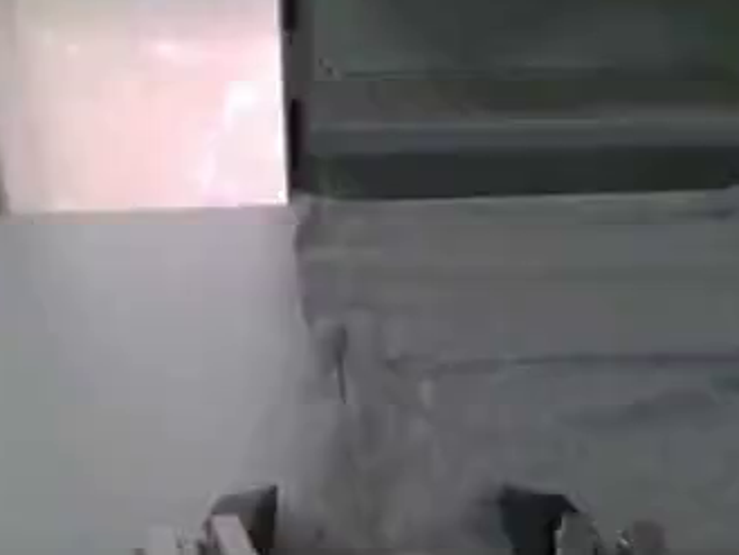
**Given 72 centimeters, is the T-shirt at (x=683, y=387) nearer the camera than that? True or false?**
True.

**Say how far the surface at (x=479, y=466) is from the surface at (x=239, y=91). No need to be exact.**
Roughly 144 centimeters in a straight line.

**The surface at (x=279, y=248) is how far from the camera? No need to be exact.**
44 centimeters or so.

